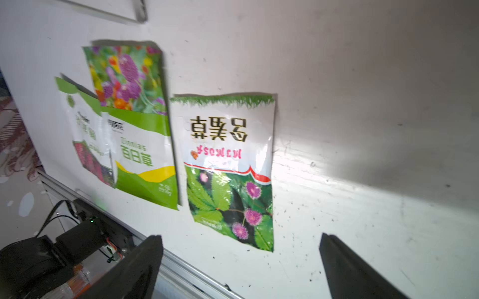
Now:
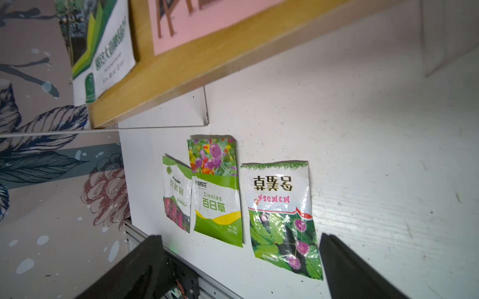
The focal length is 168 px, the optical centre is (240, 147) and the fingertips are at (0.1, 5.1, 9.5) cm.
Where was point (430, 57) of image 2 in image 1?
out of view
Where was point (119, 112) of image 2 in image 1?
out of view
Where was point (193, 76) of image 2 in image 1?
out of view
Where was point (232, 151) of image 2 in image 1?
[155, 71]
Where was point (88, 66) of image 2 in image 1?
out of view
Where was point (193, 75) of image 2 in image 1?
out of view
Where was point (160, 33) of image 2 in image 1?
out of view
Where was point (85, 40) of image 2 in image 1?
out of view
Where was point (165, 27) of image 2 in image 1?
out of view
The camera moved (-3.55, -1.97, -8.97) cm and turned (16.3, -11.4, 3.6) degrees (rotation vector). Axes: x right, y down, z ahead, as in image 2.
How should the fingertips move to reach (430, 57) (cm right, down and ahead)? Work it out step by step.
Match in image 1: out of view, so can't triangulate
Depth ~ 14.2 cm
Right of the camera ~ 16.1 cm
Down from the camera ~ -7.1 cm
Offset = (right, down, depth) - fingertips = (16.1, -7.1, 14.2) - (0.1, 5.1, 9.5) = (16.0, -12.2, 4.7) cm
Is that point where the fingertips would close? no
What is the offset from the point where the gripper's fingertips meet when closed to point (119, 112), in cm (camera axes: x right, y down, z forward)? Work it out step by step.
Match in image 1: out of view, so can't triangulate
Depth ~ 13.2 cm
Right of the camera ~ -9.5 cm
Down from the camera ~ -2.6 cm
Offset = (right, down, depth) - fingertips = (-9.5, -2.6, 13.2) - (0.1, 5.1, 9.5) = (-9.6, -7.7, 3.7) cm
Is that point where the fingertips would close? no
